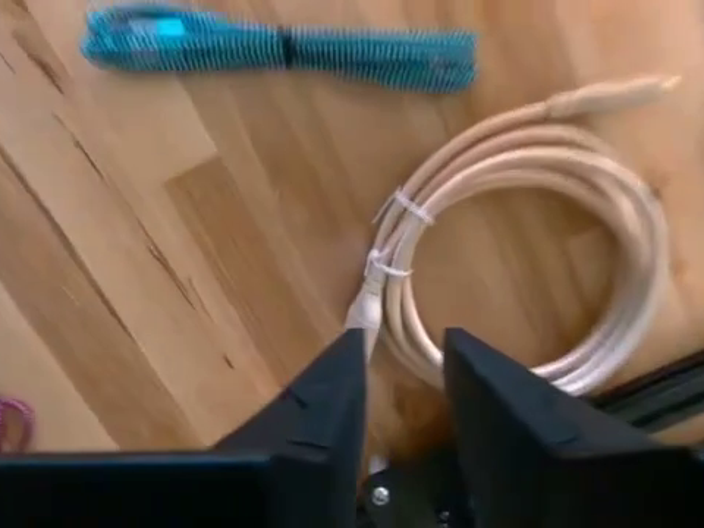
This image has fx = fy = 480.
[request] from the fingertips, is the blue coil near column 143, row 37 under 8.4 centimeters away
[reply] Nope.
